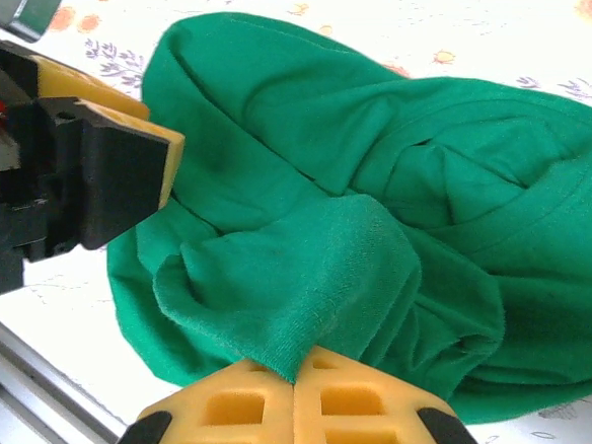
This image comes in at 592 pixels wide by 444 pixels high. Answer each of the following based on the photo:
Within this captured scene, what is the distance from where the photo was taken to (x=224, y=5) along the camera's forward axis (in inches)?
14.76

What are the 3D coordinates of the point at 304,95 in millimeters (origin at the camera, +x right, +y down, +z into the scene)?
(6, -85, 265)

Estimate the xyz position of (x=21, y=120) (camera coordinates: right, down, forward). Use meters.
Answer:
(-0.094, -0.035, 0.131)

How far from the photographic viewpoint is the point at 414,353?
0.19 metres

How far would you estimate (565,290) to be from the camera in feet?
0.68

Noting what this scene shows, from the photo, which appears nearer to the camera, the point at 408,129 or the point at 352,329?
the point at 352,329

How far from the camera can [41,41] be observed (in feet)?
1.35

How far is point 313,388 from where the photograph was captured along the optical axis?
0.07m

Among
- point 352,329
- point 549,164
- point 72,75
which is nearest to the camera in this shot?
point 352,329

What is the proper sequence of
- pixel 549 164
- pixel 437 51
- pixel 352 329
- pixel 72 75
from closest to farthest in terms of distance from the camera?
pixel 352 329
pixel 72 75
pixel 549 164
pixel 437 51

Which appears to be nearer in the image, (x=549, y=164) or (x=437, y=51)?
(x=549, y=164)

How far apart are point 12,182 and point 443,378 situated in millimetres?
209

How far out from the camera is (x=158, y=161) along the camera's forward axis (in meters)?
0.17

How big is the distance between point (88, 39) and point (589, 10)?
0.45 metres

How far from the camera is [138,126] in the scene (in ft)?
0.55

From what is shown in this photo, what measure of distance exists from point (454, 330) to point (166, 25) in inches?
14.57

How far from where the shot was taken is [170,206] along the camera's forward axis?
0.26m

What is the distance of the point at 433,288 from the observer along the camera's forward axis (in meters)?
0.21

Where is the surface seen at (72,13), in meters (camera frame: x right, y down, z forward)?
(-0.243, -0.226, 0.416)

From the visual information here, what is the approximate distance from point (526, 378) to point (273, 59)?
24.3cm

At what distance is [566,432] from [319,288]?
0.21 metres

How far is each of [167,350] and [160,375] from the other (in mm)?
18
